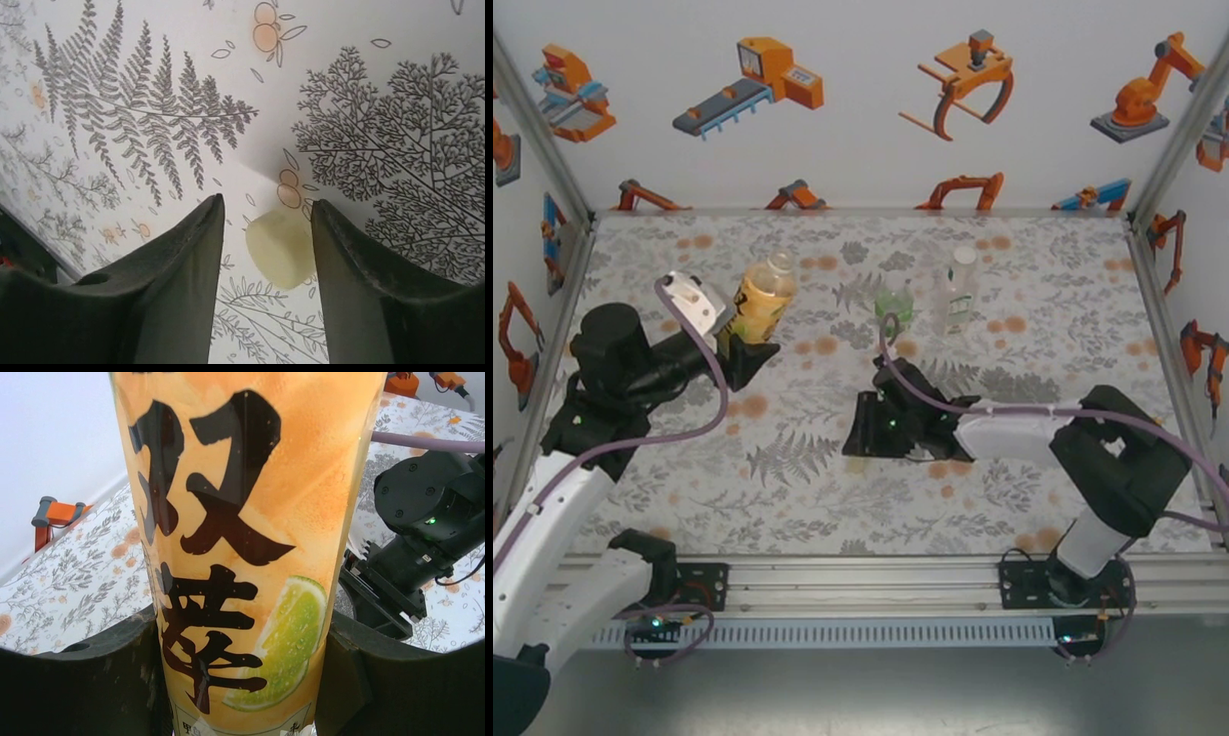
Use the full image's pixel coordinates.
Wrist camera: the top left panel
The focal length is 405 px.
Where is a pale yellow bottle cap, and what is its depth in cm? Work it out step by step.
Location: (281, 246)
Opposite edges: (264, 214), (301, 283)
Apparent span = sqrt((301 - 264)**2 + (283 - 214)**2) = 78 px
Real span ~ 3.0 cm
Depth = focal length * real span / apparent span = 405 * 3.0 / 78 = 15.6 cm
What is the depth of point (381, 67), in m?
0.119
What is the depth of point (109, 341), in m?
0.053
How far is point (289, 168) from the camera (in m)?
0.152
